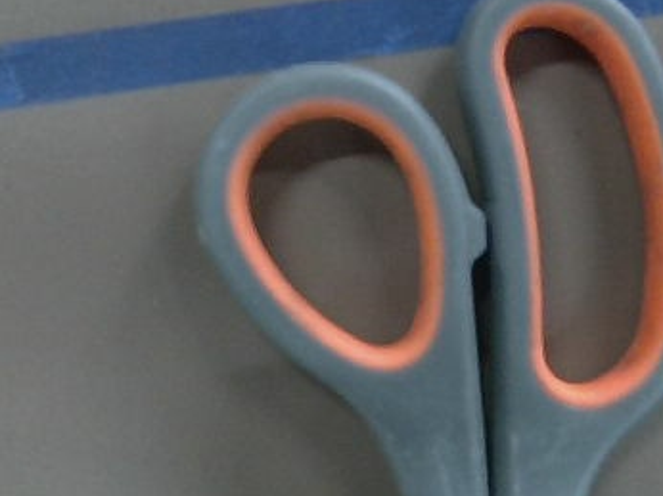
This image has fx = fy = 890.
How far into the scene is pixel (100, 223), counting from the camera?
(A) 150 mm
(B) 425 mm
(C) 301 mm
(D) 213 mm

A

Tell me the distance between pixel (627, 320) and pixel (395, 152).
(A) 33 mm
(B) 21 mm
(C) 50 mm
(D) 78 mm

C

how far pixel (100, 223) from pixel (591, 408)
(A) 86 mm
(B) 25 mm
(C) 13 mm
(D) 46 mm

A

